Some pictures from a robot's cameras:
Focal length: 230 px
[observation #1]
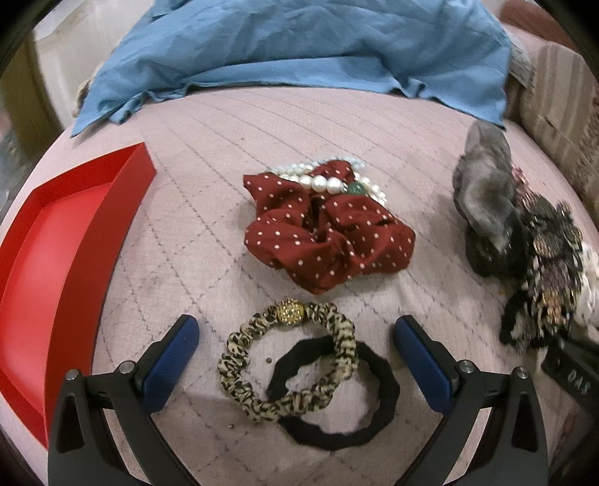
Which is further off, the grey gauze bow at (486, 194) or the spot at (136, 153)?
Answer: Probably the spot at (136, 153).
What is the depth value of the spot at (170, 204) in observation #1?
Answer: Roughly 6.0 in.
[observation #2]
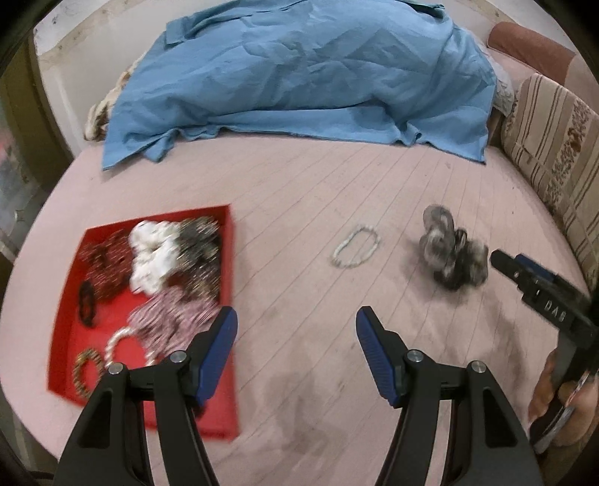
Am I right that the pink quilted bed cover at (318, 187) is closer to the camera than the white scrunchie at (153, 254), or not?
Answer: No
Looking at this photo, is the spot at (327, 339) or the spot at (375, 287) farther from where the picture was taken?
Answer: The spot at (375, 287) is the farther one.
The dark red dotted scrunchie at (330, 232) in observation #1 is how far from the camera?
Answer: Somewhere near 3.7 in.
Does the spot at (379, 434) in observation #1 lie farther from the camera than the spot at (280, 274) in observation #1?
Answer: No
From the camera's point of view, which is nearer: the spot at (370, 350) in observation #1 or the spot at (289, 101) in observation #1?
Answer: It's the spot at (370, 350) in observation #1.
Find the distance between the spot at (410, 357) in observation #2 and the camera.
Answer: Approximately 2.8 in.
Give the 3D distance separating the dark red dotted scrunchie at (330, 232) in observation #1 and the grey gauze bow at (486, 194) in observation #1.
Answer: Roughly 3.5 in in a straight line.
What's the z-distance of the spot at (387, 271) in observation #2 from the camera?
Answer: I'd say 9.5 in.
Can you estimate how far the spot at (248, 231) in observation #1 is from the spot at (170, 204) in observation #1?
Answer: Looks like 3.6 in.
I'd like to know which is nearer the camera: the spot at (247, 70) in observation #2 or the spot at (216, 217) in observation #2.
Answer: That's the spot at (216, 217) in observation #2.
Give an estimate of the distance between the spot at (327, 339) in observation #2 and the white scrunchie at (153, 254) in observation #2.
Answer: It comes to 7.6 in.
